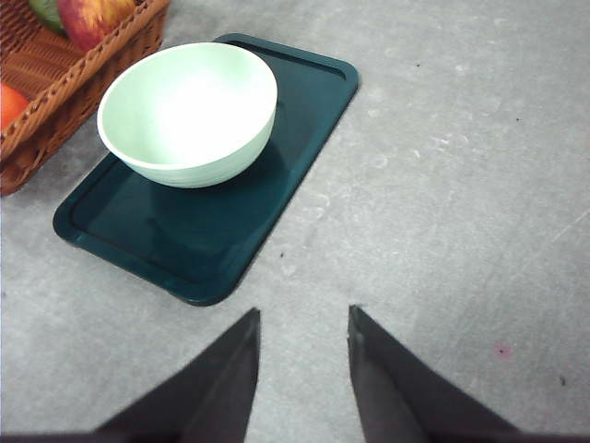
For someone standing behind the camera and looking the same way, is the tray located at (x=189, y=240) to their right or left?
Left.
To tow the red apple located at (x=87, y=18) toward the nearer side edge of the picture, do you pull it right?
No.
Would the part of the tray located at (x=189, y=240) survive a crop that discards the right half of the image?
Yes.
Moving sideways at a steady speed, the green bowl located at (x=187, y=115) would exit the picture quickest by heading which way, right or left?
Left.
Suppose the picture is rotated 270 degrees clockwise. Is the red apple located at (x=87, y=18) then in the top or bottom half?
Bottom.
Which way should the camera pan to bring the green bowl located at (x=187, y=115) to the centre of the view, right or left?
Left.
